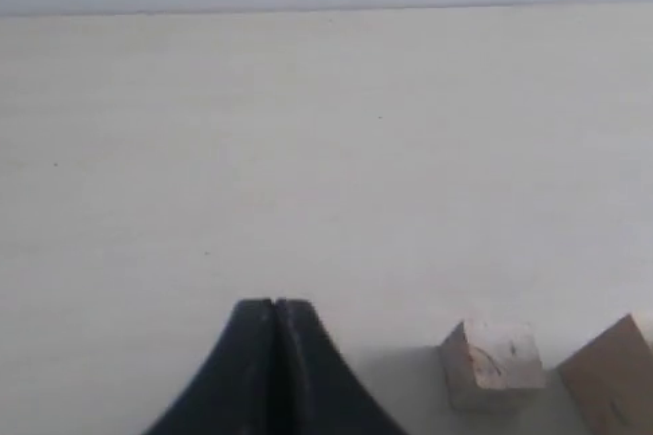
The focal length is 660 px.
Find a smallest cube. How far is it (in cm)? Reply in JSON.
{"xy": [492, 363], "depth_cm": 35.9}
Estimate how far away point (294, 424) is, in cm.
8.0
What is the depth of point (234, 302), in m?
0.406
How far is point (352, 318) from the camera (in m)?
0.408
